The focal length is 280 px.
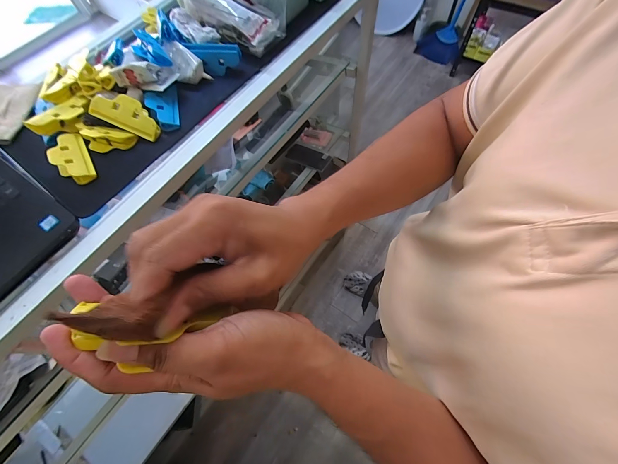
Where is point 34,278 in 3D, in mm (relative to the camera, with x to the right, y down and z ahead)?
(-340, 58, 344)

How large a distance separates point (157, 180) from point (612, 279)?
0.464 meters

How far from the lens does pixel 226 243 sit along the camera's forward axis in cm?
17.7

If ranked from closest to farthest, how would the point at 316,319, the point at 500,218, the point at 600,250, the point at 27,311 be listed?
the point at 600,250
the point at 500,218
the point at 27,311
the point at 316,319

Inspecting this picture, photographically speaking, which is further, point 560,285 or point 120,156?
point 120,156

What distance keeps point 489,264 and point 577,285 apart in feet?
0.179

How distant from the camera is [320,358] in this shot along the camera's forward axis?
193 millimetres

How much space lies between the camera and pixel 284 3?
0.474m

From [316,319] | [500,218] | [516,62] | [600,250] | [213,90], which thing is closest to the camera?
[600,250]

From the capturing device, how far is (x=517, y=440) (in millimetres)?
174

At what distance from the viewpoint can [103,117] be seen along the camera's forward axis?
41.4 cm

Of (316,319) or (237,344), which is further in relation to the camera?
(316,319)

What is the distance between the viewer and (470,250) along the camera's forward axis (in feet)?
0.719

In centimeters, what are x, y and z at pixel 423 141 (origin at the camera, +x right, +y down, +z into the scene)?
(12.0, -9.5, 29.3)

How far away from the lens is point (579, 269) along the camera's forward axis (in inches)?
5.68

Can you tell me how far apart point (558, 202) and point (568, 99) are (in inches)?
2.62

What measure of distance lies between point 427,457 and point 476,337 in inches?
4.43

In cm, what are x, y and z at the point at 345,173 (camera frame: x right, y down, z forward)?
(3.6, -5.7, 27.4)

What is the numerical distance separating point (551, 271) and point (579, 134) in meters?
0.080

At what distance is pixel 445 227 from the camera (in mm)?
260

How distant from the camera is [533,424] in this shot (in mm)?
160

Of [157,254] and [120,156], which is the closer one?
[157,254]

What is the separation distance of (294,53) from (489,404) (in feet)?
1.864
